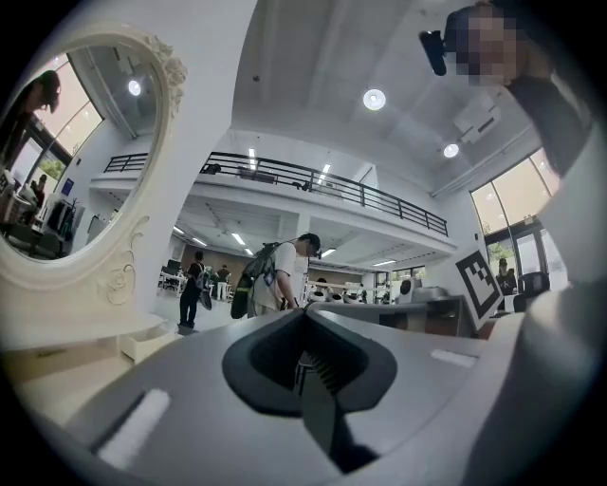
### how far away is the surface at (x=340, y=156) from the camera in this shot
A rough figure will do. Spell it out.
fourteen feet

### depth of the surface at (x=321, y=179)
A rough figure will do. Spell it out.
eleven feet

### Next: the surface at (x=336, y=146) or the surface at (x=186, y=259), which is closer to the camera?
the surface at (x=336, y=146)

